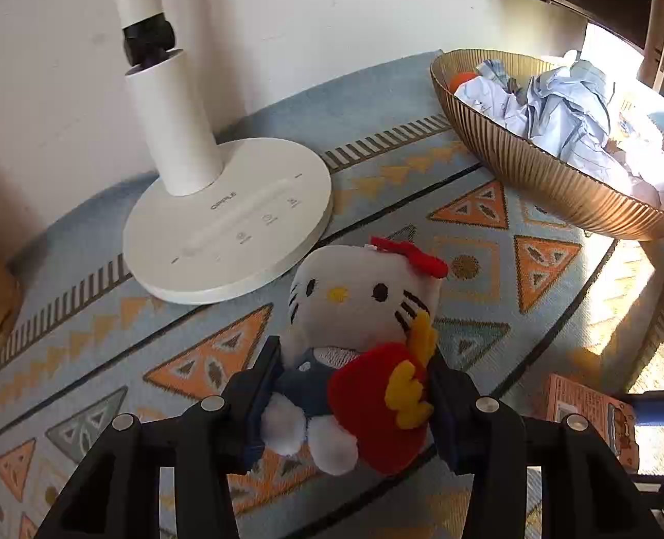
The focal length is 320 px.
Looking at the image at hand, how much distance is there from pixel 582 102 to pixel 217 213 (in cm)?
24.0

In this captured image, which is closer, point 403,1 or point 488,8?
point 403,1

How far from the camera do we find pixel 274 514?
4.15 inches

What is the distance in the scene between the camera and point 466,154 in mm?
247

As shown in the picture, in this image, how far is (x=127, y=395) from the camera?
0.14m

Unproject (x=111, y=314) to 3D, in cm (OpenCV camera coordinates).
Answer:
(-15.0, 3.1, 17.5)

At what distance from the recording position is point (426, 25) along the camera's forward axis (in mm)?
290

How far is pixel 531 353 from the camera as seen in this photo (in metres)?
0.14

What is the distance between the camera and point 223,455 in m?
0.07

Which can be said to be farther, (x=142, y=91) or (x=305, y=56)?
(x=305, y=56)

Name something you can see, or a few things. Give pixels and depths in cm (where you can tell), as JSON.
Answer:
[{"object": "white plush cat", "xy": [351, 293], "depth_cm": 10.0}, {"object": "gold ribbed bowl", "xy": [557, 181], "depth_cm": 13.1}, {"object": "box", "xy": [593, 412]}]

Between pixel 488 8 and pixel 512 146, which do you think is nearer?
pixel 512 146

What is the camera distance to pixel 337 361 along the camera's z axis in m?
0.09

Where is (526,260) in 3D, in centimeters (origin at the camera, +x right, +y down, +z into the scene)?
(12.4, -0.5, 17.4)

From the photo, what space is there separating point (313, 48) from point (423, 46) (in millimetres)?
156

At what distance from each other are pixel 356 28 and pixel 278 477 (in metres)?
0.38

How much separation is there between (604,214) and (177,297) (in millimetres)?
247

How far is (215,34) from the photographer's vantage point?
0.20 meters
